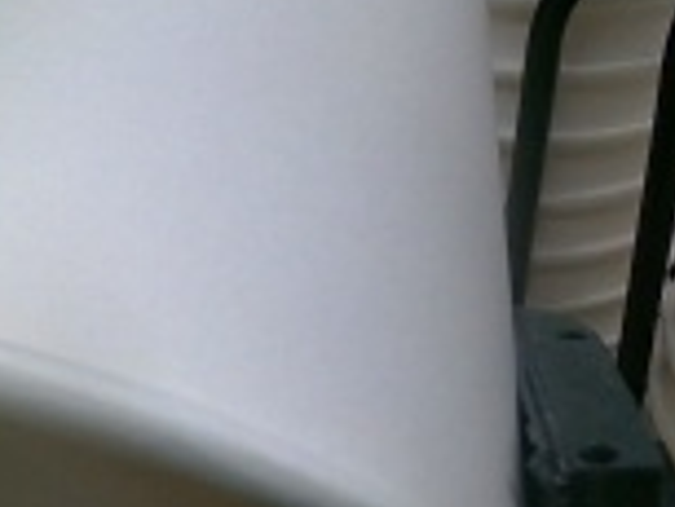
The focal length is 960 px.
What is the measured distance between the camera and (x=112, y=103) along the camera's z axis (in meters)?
0.064

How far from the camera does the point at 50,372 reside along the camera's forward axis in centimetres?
4.7

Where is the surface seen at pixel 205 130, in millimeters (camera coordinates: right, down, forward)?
(-9, -8, 65)

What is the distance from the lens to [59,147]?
0.194 feet

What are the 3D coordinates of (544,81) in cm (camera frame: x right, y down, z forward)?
(3.9, -3.2, 17.8)

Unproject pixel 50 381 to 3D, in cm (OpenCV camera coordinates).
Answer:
(-1.4, 0.6, 4.6)

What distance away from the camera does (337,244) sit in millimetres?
64

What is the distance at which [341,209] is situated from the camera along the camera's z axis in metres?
0.066

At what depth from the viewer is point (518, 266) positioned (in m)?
0.205

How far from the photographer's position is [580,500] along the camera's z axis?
0.226ft

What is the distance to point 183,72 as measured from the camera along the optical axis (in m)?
0.068

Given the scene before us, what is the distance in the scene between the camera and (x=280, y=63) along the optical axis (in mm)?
74
